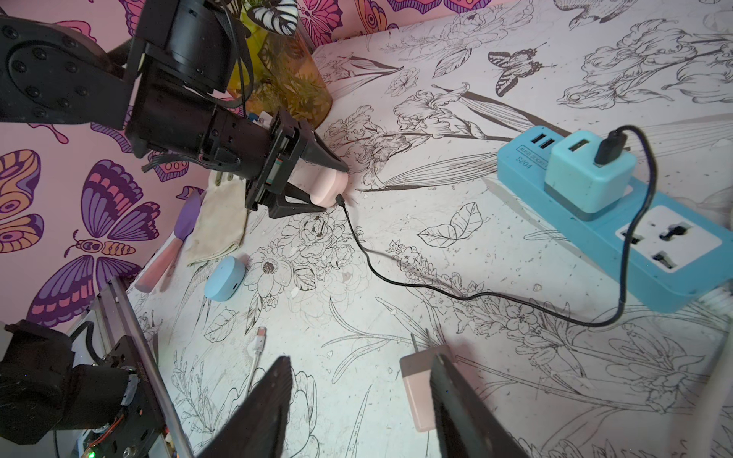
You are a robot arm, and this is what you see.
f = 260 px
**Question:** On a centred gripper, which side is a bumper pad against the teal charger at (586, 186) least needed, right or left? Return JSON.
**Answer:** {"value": "left"}

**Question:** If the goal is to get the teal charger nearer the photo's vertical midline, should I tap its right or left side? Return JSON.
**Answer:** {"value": "right"}

